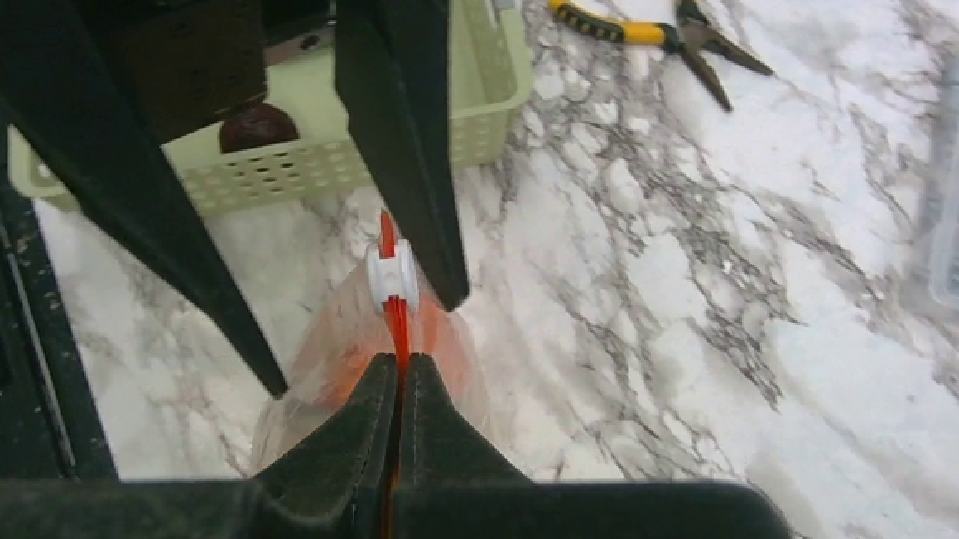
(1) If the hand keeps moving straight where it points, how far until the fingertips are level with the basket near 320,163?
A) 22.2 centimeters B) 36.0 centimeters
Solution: A)
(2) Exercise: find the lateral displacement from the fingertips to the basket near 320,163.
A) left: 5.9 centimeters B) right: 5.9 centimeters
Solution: A)
